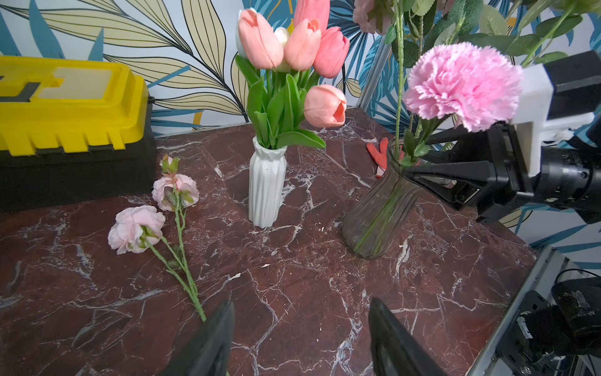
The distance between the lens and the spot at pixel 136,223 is 0.34m.
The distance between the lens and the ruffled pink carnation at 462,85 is 0.15m.
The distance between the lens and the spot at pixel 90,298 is 0.30m.
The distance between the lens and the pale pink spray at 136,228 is 0.33m.
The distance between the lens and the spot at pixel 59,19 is 0.36m.
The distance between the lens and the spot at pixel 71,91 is 0.31m.
